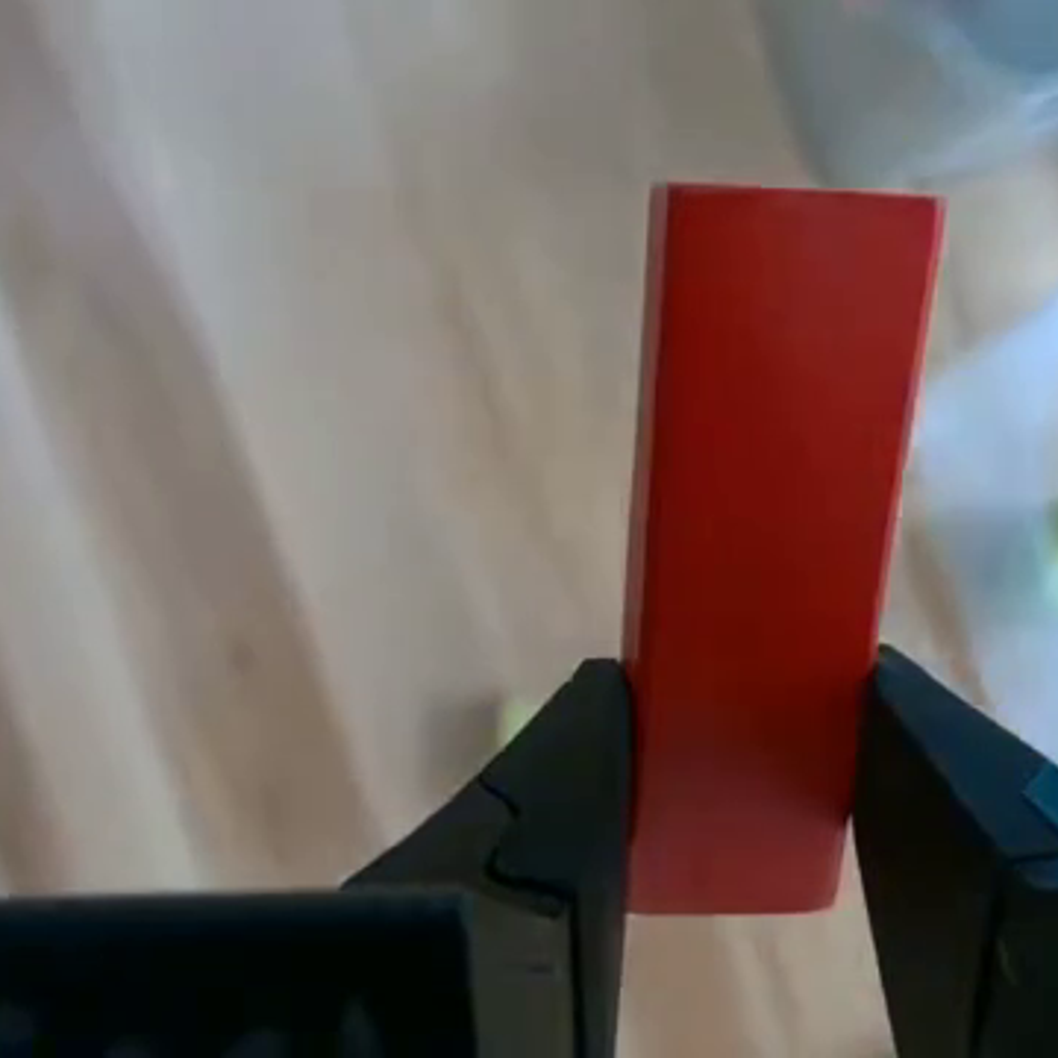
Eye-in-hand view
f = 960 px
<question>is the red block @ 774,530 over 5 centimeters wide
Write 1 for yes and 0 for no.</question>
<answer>0</answer>
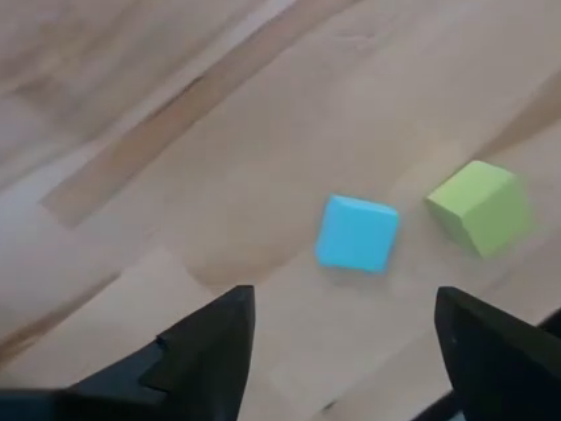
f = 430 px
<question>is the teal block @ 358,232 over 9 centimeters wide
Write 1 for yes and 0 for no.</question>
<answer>0</answer>
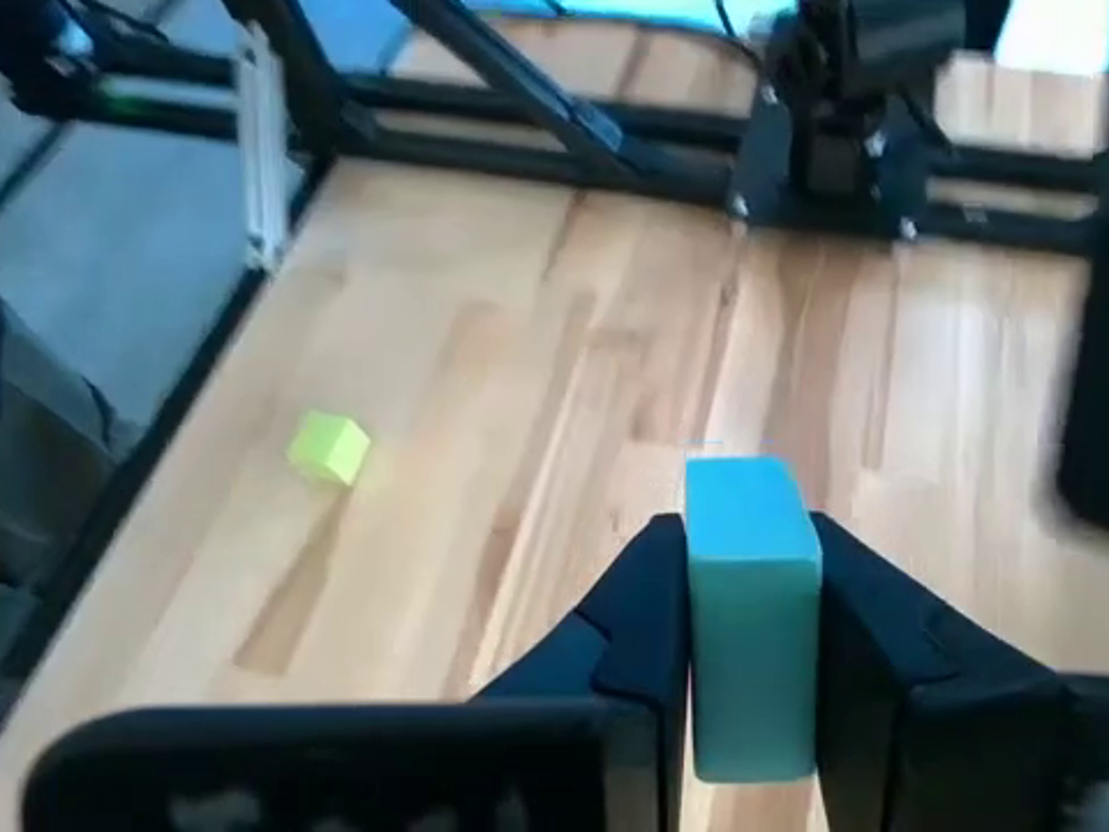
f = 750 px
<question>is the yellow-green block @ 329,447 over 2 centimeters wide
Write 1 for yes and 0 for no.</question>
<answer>1</answer>
